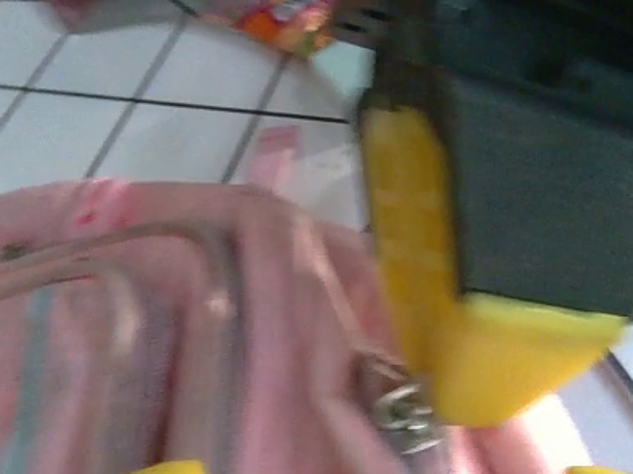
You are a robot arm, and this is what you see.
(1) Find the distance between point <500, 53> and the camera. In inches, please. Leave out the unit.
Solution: 4.1
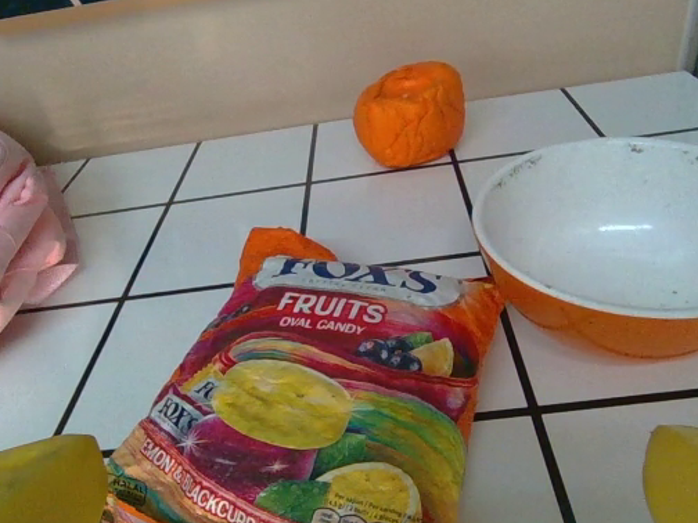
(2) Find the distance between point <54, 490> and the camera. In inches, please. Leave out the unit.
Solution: 3.2
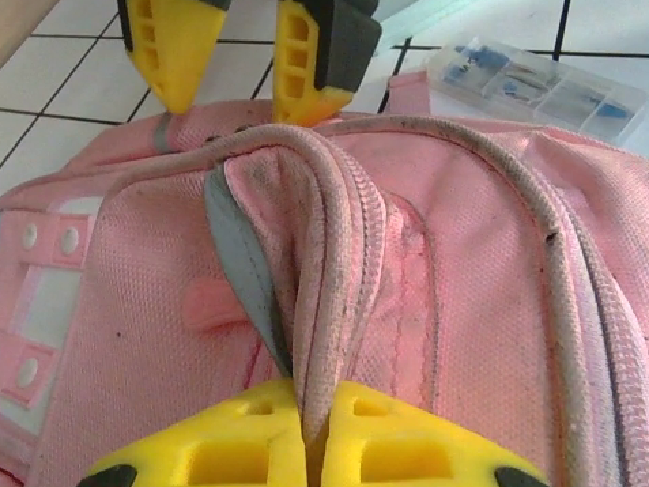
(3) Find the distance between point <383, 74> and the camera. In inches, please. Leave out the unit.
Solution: 14.8
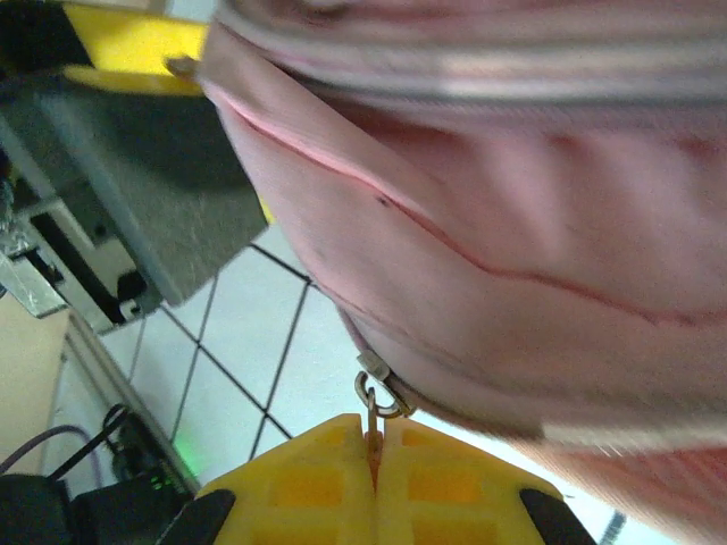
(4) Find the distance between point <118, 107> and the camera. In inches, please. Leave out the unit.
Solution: 3.6
